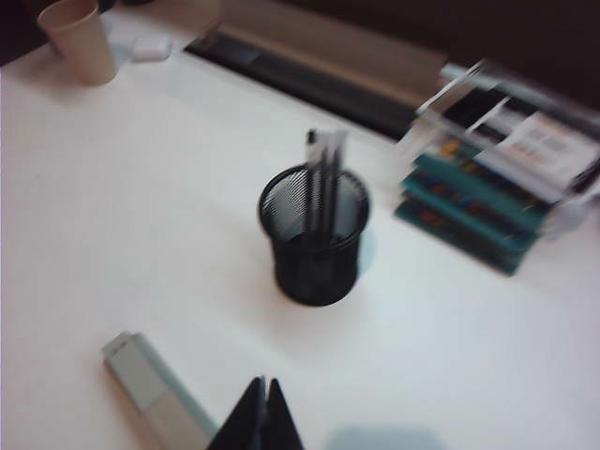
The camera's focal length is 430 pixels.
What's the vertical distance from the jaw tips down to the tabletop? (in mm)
268 mm.
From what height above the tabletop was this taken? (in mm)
367 mm.
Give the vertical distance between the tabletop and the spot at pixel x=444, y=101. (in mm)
83 mm.
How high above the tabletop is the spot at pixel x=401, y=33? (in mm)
52 mm.
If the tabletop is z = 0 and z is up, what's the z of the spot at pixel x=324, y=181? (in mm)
97 mm.
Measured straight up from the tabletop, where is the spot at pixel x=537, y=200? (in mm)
47 mm.
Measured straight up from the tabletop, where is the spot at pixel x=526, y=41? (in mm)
89 mm.
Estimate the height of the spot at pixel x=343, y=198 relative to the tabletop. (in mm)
83 mm.
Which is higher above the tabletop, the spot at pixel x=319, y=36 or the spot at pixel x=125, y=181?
The spot at pixel x=319, y=36.
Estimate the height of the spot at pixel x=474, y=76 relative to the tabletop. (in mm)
89 mm.
